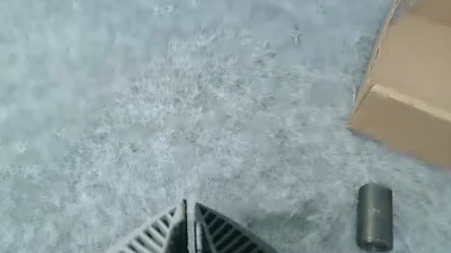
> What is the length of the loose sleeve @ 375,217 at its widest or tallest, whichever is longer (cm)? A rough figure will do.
My estimate is 4 centimeters.
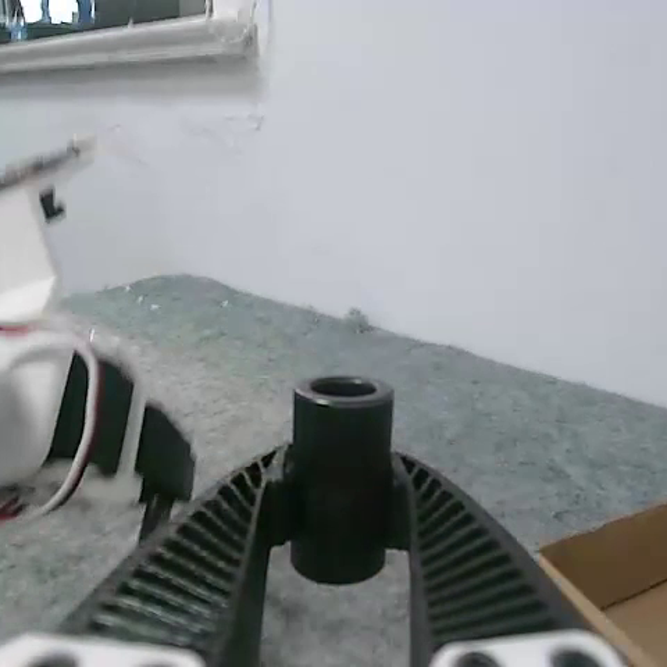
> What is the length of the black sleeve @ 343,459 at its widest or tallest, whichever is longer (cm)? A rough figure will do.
My estimate is 4 centimeters.
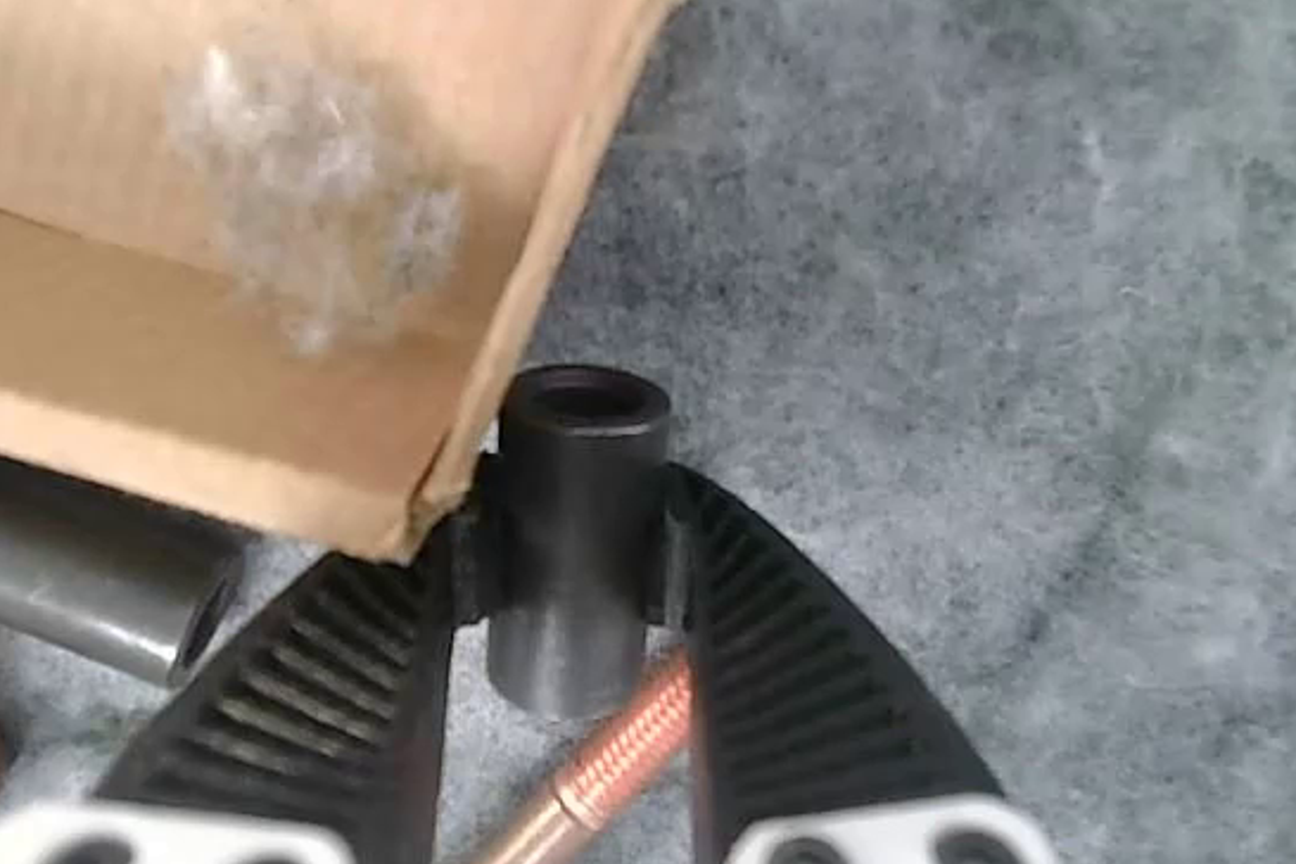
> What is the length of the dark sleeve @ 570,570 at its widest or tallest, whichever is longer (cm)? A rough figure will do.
My estimate is 4 centimeters.
